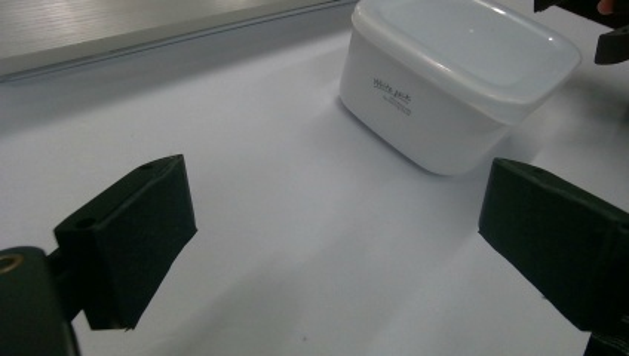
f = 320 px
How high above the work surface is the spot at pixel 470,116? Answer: 4.8cm.
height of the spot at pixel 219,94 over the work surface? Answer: 0.0cm.
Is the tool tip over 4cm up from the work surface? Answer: Yes.
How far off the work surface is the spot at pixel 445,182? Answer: 0.0cm.
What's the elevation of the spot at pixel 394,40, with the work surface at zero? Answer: 6.3cm.
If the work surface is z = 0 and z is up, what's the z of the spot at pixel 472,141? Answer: 3.4cm.
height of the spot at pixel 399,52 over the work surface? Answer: 5.9cm.
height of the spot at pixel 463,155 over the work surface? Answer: 2.2cm.
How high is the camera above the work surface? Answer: 13.6cm.
